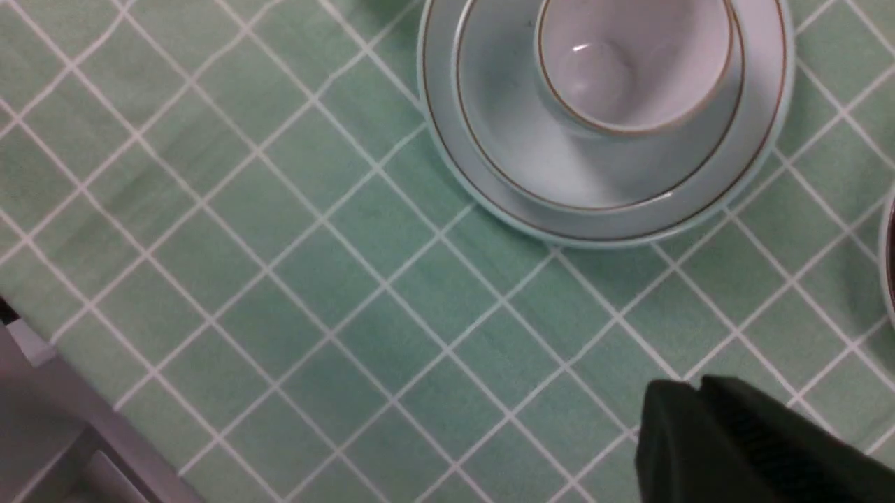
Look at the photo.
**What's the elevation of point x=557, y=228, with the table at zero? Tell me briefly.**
Point x=557, y=228 is 17 millimetres above the table.

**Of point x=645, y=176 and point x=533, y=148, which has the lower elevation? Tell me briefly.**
The one that's lower is point x=533, y=148.

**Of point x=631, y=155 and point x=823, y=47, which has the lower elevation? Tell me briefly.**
Of point x=631, y=155 and point x=823, y=47, point x=823, y=47 is lower.

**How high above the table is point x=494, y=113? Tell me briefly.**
Point x=494, y=113 is 21 millimetres above the table.

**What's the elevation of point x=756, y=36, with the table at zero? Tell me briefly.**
Measured up from the table, point x=756, y=36 is at 17 millimetres.

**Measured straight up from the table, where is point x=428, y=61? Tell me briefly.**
Measured up from the table, point x=428, y=61 is at 18 millimetres.

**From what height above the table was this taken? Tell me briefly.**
The camera is 329 millimetres above the table.

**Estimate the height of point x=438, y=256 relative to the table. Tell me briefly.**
Point x=438, y=256 is 0 millimetres above the table.

